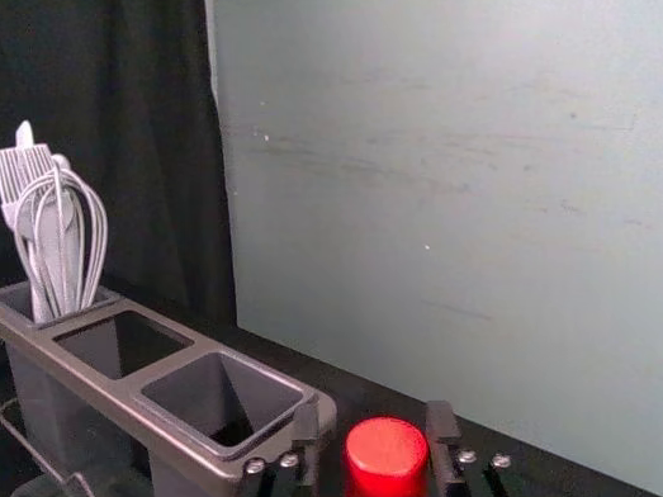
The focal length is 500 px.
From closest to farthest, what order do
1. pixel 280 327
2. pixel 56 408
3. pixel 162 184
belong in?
1. pixel 56 408
2. pixel 162 184
3. pixel 280 327

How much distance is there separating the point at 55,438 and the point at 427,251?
565 millimetres

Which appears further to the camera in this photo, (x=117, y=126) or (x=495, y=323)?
(x=117, y=126)

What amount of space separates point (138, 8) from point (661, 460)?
40.12 inches

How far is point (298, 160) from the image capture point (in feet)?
2.804

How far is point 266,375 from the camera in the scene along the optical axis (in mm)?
227

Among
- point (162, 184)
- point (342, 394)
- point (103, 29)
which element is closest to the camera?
point (342, 394)

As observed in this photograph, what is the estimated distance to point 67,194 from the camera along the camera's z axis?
11.18 inches

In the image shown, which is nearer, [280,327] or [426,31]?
[426,31]

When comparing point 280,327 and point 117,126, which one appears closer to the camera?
point 117,126

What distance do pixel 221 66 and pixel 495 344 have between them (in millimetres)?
668

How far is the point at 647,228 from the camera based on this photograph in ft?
1.890

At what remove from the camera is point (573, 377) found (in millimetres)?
680

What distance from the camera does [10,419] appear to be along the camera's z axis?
44.5 cm

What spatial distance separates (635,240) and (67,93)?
0.851 m

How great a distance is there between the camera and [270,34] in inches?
32.11

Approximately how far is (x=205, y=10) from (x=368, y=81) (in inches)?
13.77

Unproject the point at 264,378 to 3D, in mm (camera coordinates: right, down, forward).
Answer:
(-30, 59, 227)

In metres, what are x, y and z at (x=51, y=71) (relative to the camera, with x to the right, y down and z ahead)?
(-0.438, -0.277, 0.776)

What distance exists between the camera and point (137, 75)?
2.760 feet

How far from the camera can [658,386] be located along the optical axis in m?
0.618

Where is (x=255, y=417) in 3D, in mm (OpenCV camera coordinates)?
(-36, 80, 238)

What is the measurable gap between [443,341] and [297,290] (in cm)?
29.6
